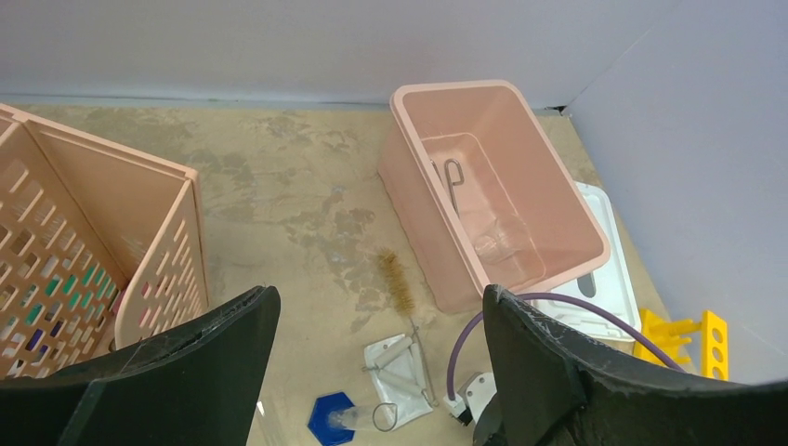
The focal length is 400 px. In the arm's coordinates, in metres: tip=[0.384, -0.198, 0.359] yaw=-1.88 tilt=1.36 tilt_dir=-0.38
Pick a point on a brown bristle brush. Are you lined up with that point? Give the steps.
Brown bristle brush: at (389, 265)
Where the gripper would land if lowered straight down: (278, 397)
Offset right in the picture: about 0.121 m
Offset up in the picture: about 0.171 m
Picture right, in the arm's axes = (cos(yaw), sin(yaw)) = (cos(-1.88), sin(-1.88)) = (-0.304, -0.953)
Picture up, in the arm's axes = (-sin(yaw), cos(yaw)) = (0.953, -0.304)
Move = offset right * picture right + offset up * picture up = 0.121 * (-0.304, -0.953) + 0.171 * (0.953, -0.304) = (0.126, -0.167) m
New position = tip + move = (0.384, -0.198) + (0.126, -0.167) = (0.510, -0.365) m
Distance to move = sqrt(0.126^2 + (-0.167)^2) = 0.209 m
Lined up (within 0.02 m)? 0.209 >= 0.02, so no
